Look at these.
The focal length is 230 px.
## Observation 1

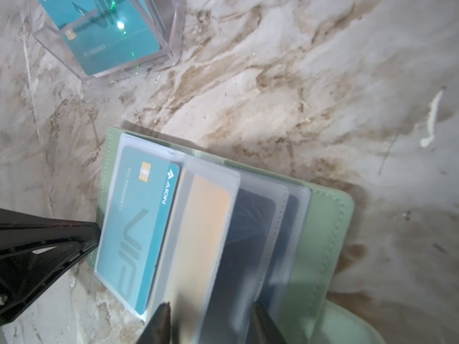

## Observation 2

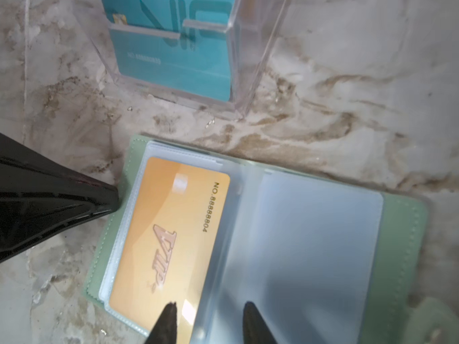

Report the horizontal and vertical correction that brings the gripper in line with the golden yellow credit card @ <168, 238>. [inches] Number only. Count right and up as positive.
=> (-0.8, +0.3)
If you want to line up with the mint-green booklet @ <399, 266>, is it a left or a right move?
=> right
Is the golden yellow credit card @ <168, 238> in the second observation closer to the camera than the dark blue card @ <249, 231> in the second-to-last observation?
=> No
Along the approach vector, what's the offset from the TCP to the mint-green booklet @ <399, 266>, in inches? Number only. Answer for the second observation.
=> 0.3
